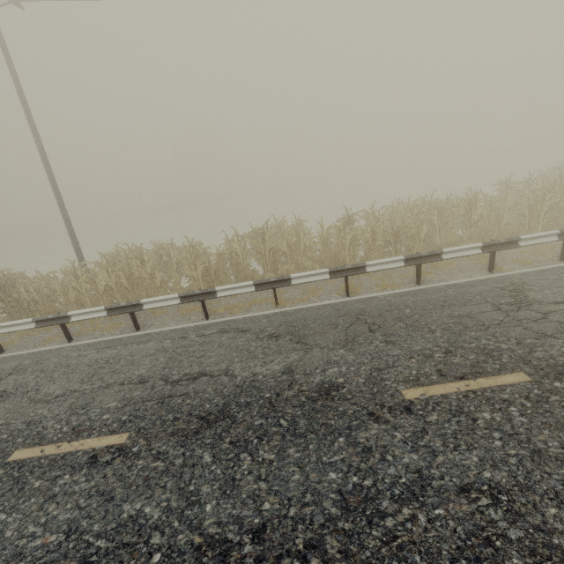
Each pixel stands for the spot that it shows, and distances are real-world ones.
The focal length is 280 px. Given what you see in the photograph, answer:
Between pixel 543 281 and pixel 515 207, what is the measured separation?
6844 millimetres

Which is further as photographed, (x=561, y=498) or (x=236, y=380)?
(x=236, y=380)

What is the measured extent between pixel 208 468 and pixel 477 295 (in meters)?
6.47

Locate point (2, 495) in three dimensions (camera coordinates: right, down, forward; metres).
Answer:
(-3.59, 2.74, 3.61)

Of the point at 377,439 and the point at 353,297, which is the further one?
the point at 353,297

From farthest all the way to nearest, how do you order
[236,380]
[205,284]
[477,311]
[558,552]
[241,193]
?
[241,193] → [205,284] → [477,311] → [236,380] → [558,552]

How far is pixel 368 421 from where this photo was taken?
375 cm

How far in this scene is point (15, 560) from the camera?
2906mm

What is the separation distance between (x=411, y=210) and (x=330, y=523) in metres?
10.8

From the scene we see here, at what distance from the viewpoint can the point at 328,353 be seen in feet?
17.3

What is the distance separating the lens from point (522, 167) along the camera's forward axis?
33.0m

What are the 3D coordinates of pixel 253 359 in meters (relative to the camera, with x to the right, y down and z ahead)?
(-0.56, 1.51, 5.47)

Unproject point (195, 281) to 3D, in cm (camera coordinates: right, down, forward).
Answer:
(-292, -1, 948)

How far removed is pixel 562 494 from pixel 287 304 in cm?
605

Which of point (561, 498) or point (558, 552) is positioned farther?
point (561, 498)

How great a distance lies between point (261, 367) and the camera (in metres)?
5.22

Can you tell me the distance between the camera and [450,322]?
5.60 m

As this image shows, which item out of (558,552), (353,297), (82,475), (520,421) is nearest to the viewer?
(558,552)

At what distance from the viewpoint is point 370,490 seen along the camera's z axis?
2982 mm

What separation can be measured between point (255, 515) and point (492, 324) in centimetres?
510

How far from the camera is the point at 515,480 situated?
2.85 metres
